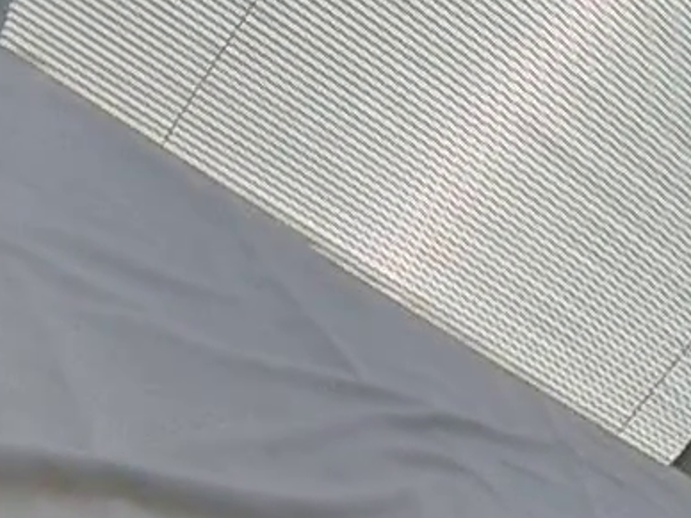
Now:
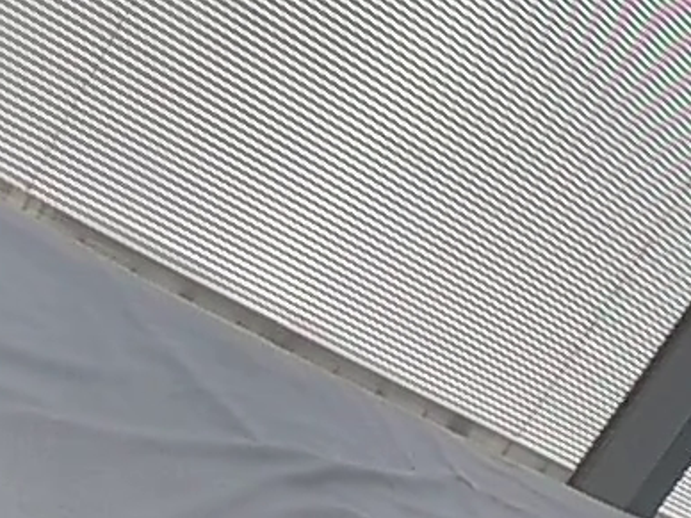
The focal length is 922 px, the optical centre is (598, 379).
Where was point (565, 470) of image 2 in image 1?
[665, 462]
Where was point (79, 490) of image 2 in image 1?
[171, 406]
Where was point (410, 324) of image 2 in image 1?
[520, 301]
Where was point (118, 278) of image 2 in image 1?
[232, 222]
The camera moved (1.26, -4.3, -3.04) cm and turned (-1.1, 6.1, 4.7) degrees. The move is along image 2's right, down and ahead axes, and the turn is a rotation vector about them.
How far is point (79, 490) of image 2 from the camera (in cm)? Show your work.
Same point in image 1: (171, 406)
Lens distortion: too large to triangulate
Estimated depth ≈ 57.6 cm
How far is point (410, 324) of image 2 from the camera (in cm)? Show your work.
Same point in image 1: (520, 301)
Lens distortion: small
Without the rotation = (520, 301) rotated by (1.1, -6.1, -4.7) degrees = (413, 293)
Shift in y = 293 − 324 = -31 px
Pixels from centre = 293 − 379 = -86 px
Depth = (focal length × move down − pixels from centre × move ahead) ÷ shift = (922 × (-4.3) − (-86) × (-3.04)) ÷ (-31) = (-3964.6 − 261.44) ÷ (-31) = -4226.04 ÷ (-31) = 136.3 cm
